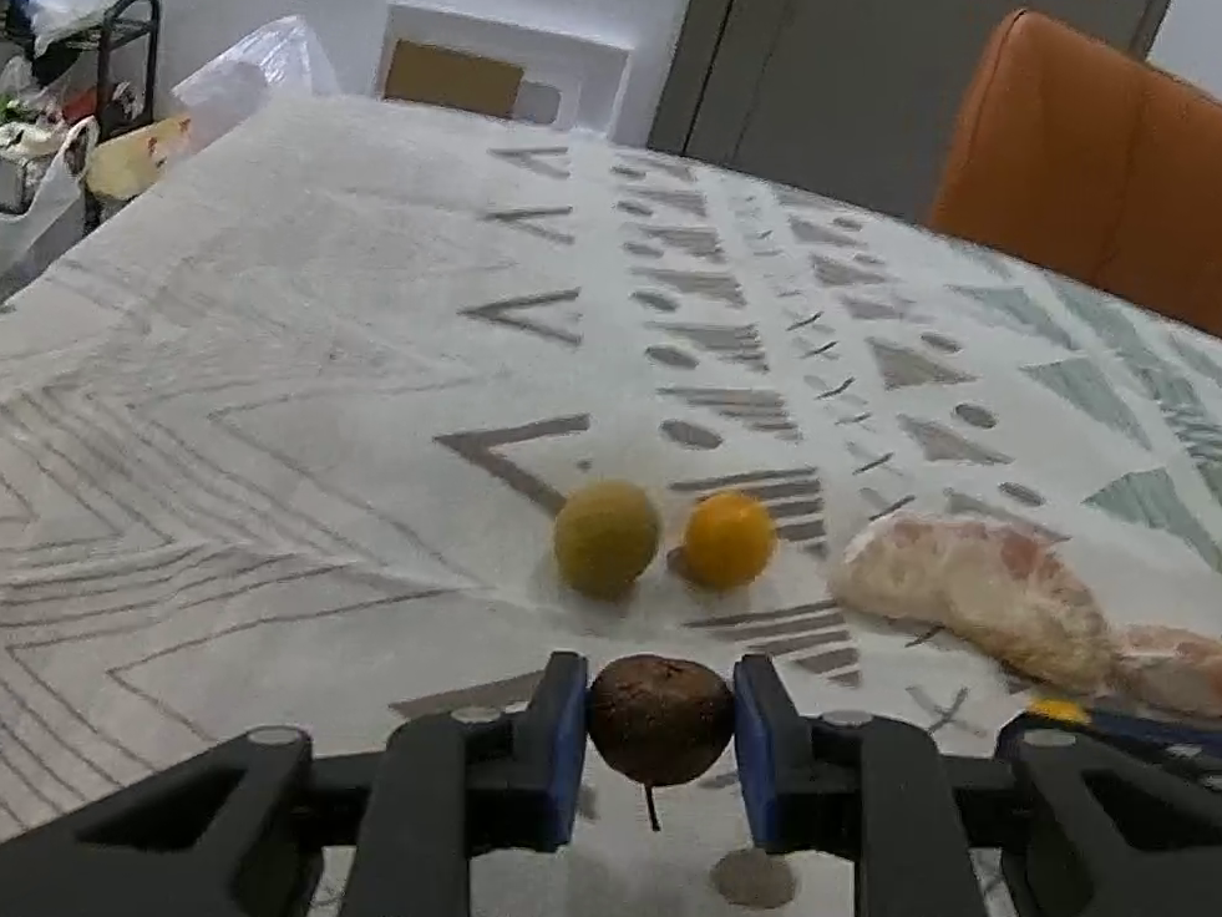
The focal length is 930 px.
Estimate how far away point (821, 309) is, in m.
0.38
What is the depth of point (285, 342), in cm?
26.5
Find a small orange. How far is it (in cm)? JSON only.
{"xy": [726, 545], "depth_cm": 23.3}
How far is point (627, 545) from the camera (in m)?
0.22
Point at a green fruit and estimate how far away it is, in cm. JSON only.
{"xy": [602, 538], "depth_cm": 21.7}
